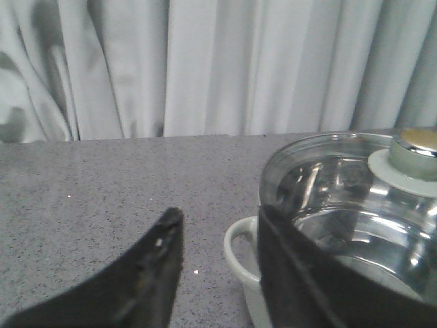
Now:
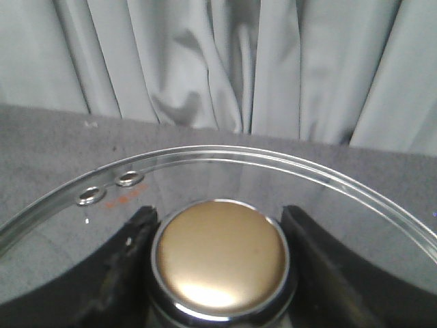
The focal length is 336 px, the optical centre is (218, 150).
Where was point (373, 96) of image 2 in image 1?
[169, 94]
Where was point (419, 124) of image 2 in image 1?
[205, 110]
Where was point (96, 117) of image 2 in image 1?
out of view
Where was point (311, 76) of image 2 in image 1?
[120, 84]
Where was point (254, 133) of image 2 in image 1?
[83, 139]
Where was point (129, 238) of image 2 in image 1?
on the gripper
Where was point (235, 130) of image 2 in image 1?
[65, 139]
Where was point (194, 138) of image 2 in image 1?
[23, 149]
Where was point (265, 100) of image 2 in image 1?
[85, 106]
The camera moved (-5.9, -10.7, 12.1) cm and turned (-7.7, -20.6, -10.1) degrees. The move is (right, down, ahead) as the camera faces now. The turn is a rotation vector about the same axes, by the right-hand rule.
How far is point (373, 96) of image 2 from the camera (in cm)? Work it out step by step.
Match in image 1: (169, 94)
Lens distortion: small
Corrected for the turn = (169, 94) rotated by (7.7, 20.6, 10.1) degrees = (307, 47)
Disparity in x = 307 - 373 = -66 px
Pixels from centre = 307 - 218 = 89 px
Depth = (focal length * move right - pixels from centre * move ahead) / disparity = (336 * (-5.9) - 89 * 12.1) / (-66) = (-1982.4 - 1076.9) / (-66) = -3059.3 / (-66) = 46.4 cm
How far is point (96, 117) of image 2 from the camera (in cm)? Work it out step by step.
Match in image 1: out of view, so can't triangulate
Depth by eye ~ 59.1 cm
